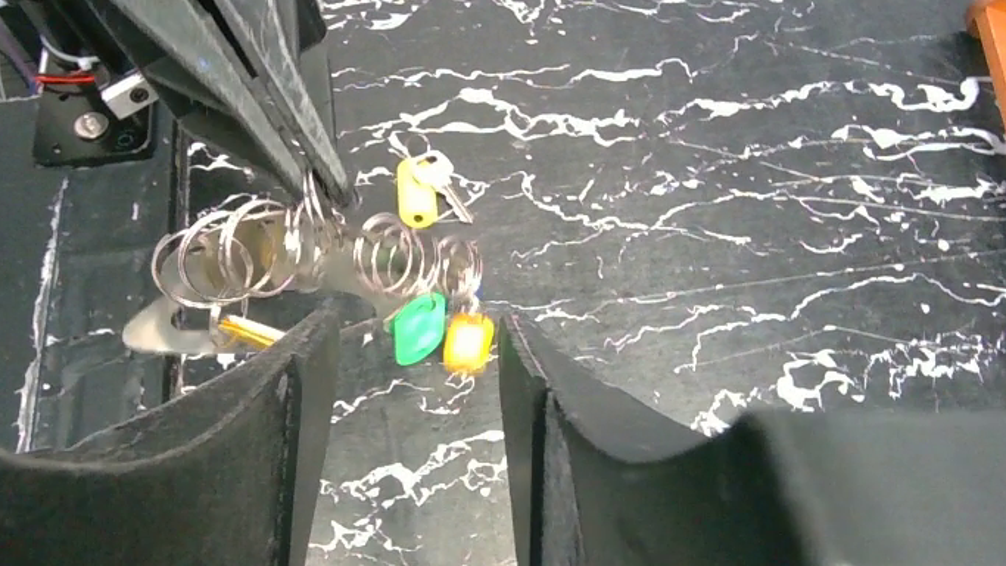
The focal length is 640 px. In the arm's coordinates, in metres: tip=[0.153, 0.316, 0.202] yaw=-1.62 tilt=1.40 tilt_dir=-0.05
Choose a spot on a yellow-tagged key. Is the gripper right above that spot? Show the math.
Yellow-tagged key: pixel (414, 196)
Where the gripper would land: (418, 478)
Offset right in the image: about -0.005 m
Offset up in the image: about 0.156 m
Image right, in the arm's axes = (cos(yaw), sin(yaw)) = (cos(-1.62), sin(-1.62)) = (-0.049, -0.999)
Image up, in the arm's axes = (-sin(yaw), cos(yaw)) = (0.999, -0.049)
Move = offset right * image right + offset up * image up = -0.005 * (-0.049, -0.999) + 0.156 * (0.999, -0.049) = (0.156, -0.003) m
Goal = tip + move = (0.153, 0.316) + (0.156, -0.003) = (0.309, 0.313) m
Distance to move = sqrt(0.156^2 + (-0.003)^2) = 0.156 m
Lined up (within 0.02 m)? 0.156 >= 0.02, so no
